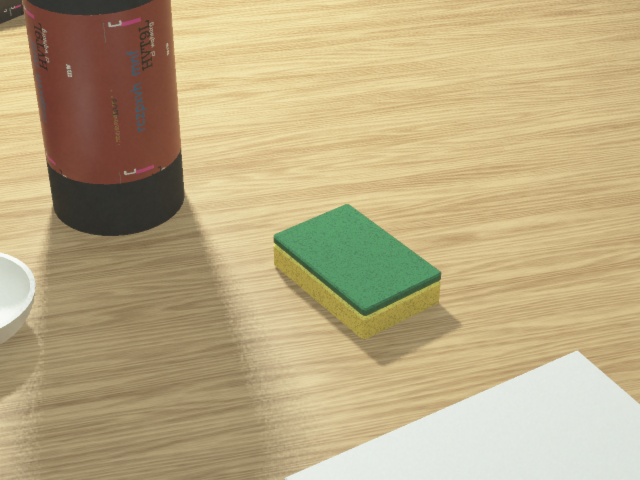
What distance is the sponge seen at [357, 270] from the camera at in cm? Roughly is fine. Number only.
71
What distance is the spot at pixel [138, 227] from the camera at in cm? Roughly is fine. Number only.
78
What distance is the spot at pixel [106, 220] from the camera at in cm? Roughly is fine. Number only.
77
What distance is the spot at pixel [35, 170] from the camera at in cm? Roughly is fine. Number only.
84
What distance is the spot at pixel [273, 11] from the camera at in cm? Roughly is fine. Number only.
105
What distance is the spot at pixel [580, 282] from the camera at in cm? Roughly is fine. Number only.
74
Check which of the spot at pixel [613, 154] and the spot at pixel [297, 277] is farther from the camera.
spot at pixel [613, 154]
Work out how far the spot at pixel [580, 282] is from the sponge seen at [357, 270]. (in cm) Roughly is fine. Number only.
14
